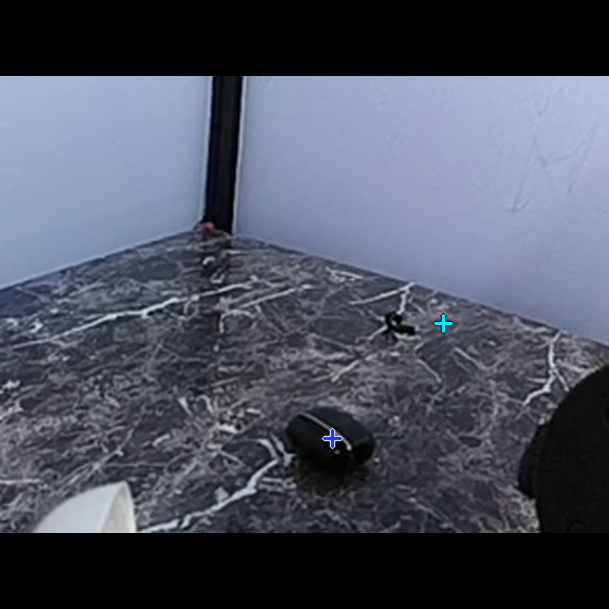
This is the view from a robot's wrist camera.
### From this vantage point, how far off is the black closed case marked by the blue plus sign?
43.2 cm or so.

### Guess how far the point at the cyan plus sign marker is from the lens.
69.6 cm or so.

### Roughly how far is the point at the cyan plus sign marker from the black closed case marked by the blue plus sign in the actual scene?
Close to 29.7 cm.

